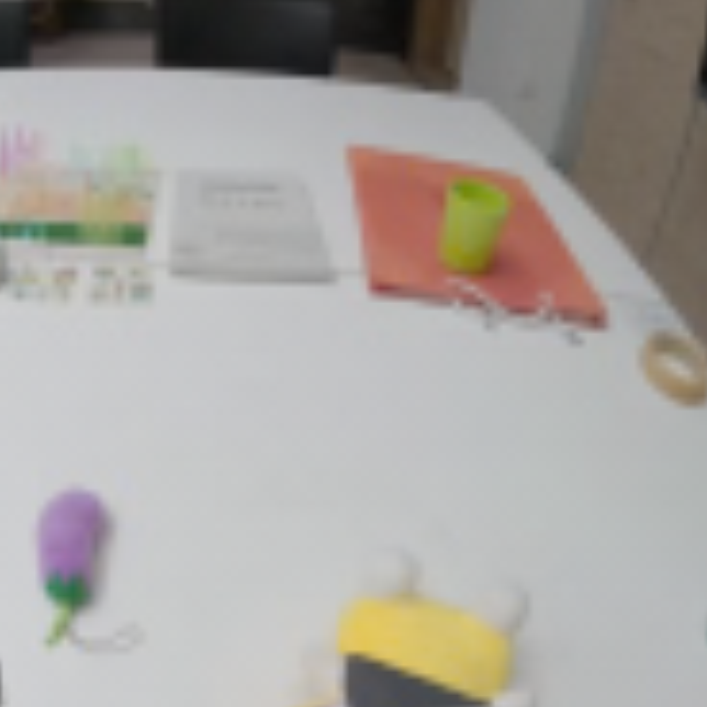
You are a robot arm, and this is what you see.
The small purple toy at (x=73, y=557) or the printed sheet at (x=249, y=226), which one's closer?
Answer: The small purple toy.
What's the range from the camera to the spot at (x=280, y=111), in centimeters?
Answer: 112.1 centimeters.
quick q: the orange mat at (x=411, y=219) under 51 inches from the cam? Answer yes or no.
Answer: Yes.
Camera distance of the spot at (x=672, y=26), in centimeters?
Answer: 213.7 centimeters.
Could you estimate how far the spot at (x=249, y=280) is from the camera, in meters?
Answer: 0.686 meters.
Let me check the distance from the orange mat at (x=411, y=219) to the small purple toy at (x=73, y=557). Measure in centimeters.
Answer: 60.4 centimeters.
